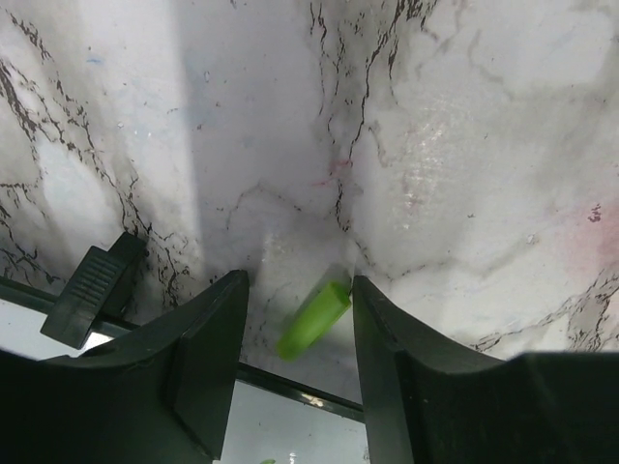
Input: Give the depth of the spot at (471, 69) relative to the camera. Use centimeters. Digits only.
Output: 11.0
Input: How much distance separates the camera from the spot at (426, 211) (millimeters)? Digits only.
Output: 134
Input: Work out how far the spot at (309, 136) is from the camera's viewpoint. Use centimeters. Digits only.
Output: 12.2
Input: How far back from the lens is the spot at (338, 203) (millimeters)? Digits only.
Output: 133
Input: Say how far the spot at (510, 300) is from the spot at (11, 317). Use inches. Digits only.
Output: 7.2
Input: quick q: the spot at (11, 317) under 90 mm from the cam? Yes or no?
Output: No.
